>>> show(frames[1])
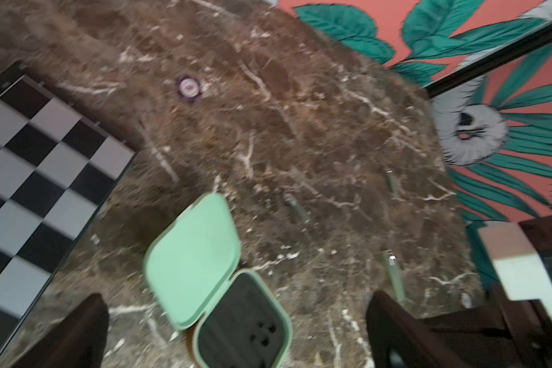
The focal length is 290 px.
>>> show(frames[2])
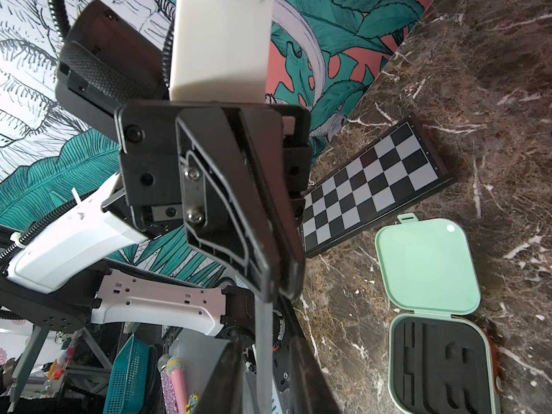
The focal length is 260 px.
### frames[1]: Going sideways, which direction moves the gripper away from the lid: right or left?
Right

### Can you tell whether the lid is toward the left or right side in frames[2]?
Right

